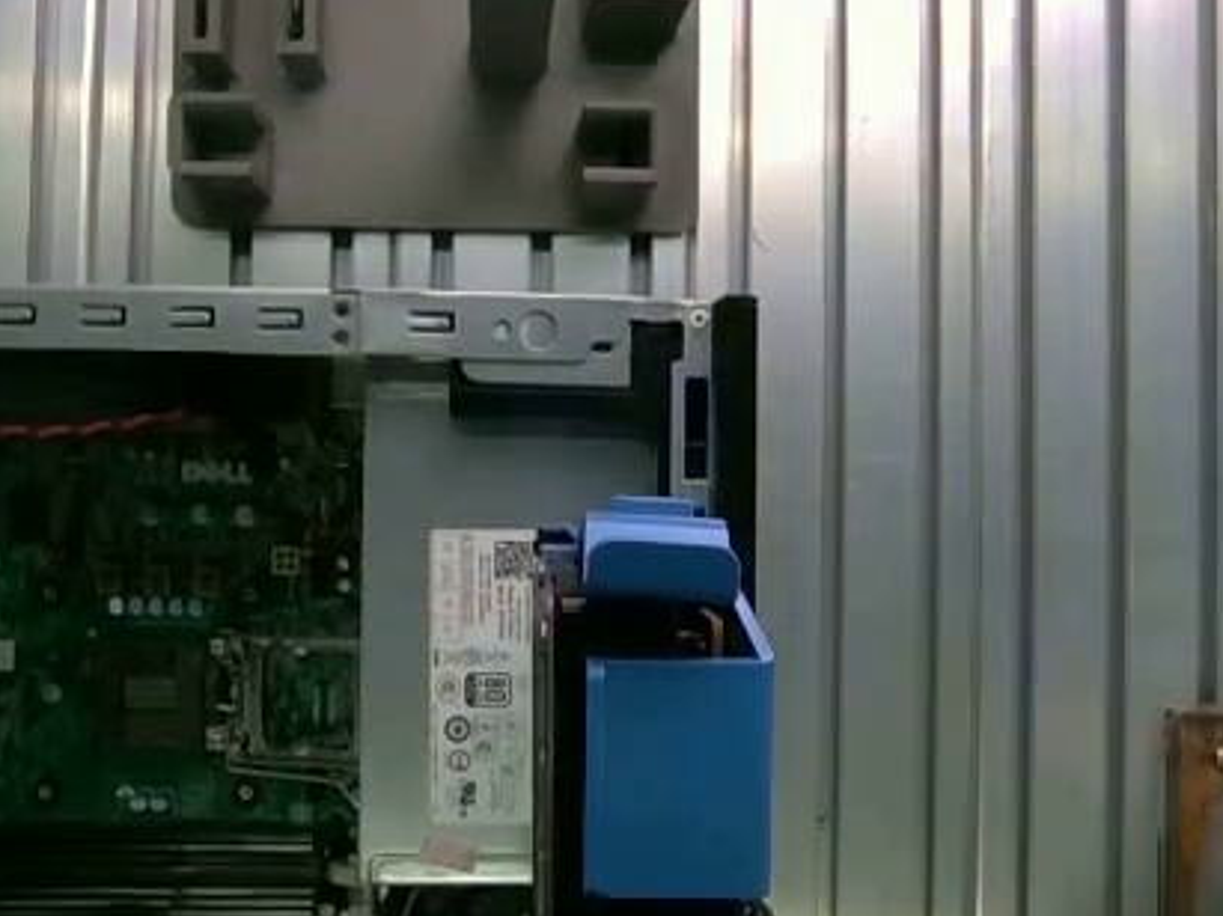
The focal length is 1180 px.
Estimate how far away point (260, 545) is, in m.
0.442
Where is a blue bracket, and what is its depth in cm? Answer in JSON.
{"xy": [676, 789], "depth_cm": 12.3}
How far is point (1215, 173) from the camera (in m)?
0.484
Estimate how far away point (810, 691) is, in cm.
46.9
